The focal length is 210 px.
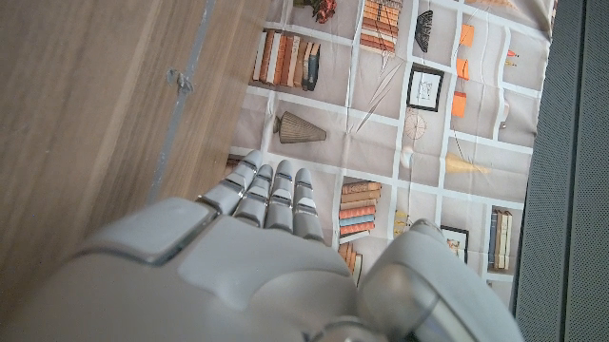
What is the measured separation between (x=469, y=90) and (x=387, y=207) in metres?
0.40

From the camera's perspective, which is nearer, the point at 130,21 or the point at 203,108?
the point at 130,21

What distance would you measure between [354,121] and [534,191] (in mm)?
1201

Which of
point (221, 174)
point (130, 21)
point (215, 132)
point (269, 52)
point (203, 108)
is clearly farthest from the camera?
point (269, 52)

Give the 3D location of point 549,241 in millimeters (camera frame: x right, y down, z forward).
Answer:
(1180, 288, 1035)

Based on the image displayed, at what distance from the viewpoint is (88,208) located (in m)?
0.16

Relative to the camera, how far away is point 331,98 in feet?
1.81

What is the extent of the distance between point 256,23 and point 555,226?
155.1 centimetres

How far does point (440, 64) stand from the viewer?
60.0 centimetres

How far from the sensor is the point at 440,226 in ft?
1.93

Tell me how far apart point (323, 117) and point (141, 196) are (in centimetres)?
42.4

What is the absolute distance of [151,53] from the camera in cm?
18.4

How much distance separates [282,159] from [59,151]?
407mm

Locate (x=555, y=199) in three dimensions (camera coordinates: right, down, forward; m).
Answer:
(1.251, 0.097, 1.072)

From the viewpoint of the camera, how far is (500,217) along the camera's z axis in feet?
2.03

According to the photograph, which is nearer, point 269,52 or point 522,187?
point 269,52

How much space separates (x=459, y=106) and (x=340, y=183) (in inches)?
16.04

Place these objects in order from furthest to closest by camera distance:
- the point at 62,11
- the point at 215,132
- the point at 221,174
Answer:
1. the point at 221,174
2. the point at 215,132
3. the point at 62,11

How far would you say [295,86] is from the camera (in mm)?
541

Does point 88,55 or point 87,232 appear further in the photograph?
point 87,232

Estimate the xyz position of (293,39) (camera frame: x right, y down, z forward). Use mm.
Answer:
(-38, -332, 546)

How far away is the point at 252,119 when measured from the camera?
1.704ft

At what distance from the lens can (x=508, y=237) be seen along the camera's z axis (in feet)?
2.04
